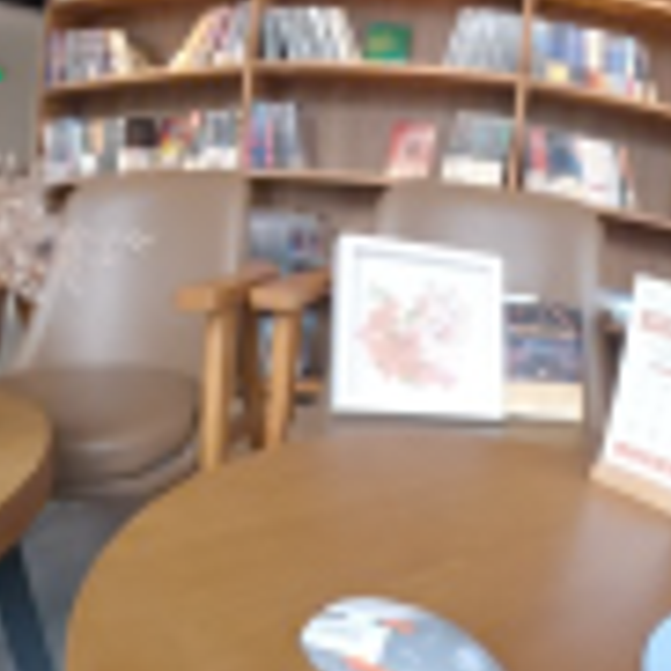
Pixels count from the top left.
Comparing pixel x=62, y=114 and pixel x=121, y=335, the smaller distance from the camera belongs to pixel x=121, y=335.
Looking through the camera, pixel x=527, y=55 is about 6.0 feet away.
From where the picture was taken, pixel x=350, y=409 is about 3.3 feet away.
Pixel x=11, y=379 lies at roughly 3.8 feet from the camera.
